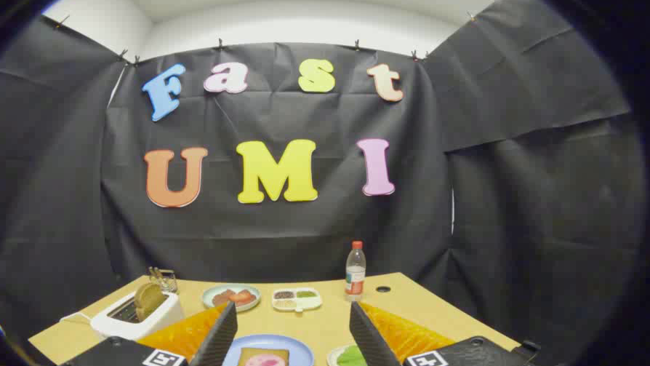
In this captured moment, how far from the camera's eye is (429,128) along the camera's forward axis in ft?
3.773

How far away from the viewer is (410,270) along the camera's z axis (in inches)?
42.31

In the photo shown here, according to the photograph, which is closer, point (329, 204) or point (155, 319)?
point (155, 319)

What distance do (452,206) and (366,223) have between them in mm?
489

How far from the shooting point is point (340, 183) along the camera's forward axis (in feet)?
3.518

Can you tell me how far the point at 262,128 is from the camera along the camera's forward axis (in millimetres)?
1031

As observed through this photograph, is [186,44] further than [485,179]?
Yes

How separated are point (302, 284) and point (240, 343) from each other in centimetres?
45.6

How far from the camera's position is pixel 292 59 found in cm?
110.1

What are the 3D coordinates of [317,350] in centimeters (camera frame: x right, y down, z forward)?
(-0.6, 43.1, 39.9)

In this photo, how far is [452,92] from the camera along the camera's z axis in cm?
104.8

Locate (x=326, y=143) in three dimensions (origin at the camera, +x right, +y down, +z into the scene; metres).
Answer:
(0.011, -0.212, 1.089)

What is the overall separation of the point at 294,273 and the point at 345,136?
0.773 metres

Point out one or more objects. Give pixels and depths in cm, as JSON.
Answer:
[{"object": "red cap", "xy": [358, 245], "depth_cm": 69.8}, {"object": "small white tray", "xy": [334, 364], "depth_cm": 33.2}, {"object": "round light-blue plate", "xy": [300, 361], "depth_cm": 34.1}, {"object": "browned bread slice", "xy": [150, 299], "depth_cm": 28.0}, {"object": "pink round topping", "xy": [262, 364], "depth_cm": 30.1}]

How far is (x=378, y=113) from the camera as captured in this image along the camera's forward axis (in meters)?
1.157

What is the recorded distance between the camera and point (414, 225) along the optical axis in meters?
1.101

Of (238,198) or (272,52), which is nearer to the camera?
(238,198)

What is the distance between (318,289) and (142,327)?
0.665 m
